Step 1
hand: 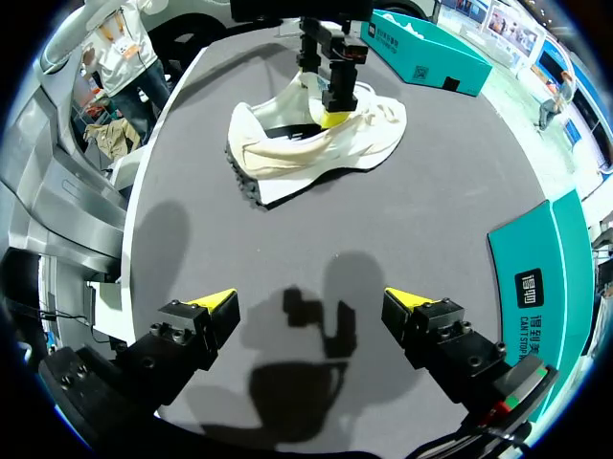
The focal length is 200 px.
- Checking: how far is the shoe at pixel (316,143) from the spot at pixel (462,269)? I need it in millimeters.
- 267 millimetres
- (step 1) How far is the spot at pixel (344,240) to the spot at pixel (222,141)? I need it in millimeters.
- 274 millimetres
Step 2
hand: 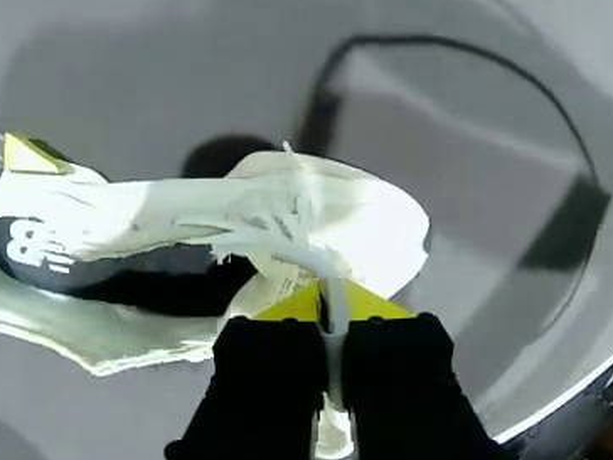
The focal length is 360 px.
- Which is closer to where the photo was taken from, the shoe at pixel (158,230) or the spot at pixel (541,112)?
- the shoe at pixel (158,230)
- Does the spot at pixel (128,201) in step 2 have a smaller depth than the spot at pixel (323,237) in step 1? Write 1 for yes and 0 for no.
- 1
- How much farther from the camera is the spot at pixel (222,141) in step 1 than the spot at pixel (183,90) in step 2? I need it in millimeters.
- 121 millimetres
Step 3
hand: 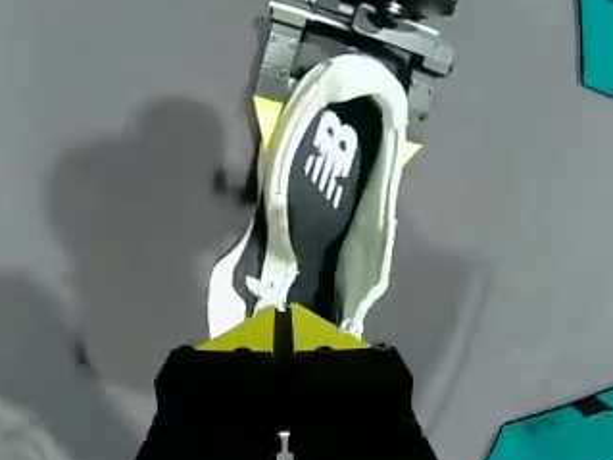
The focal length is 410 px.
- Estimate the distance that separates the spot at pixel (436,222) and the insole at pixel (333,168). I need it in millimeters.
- 126 millimetres
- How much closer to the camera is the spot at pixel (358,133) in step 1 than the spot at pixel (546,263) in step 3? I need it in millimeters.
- 144 millimetres
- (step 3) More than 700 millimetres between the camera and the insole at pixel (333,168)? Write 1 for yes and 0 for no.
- 0
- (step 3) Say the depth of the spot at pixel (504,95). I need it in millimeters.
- 335 millimetres
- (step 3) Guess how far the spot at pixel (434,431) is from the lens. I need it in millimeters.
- 402 millimetres
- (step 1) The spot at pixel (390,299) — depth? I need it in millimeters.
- 99 millimetres
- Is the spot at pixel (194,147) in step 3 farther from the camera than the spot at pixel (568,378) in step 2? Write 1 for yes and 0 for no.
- 0
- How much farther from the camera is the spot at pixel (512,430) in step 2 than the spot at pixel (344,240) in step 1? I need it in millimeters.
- 117 millimetres
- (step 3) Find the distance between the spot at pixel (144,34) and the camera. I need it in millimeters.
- 274 millimetres
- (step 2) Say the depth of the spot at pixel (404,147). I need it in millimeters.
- 243 millimetres
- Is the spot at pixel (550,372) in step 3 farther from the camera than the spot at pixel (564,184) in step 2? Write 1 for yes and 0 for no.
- 1
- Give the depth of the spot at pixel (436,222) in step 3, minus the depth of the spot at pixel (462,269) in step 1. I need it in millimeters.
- 119 millimetres
